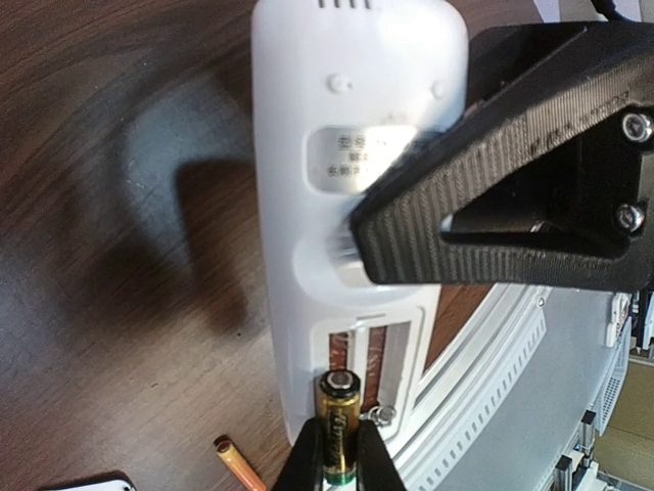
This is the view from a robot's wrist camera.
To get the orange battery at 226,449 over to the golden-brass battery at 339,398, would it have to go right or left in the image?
right
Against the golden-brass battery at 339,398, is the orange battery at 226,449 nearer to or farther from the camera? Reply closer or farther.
farther
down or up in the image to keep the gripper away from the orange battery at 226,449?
up
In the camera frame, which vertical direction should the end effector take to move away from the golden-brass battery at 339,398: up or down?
down
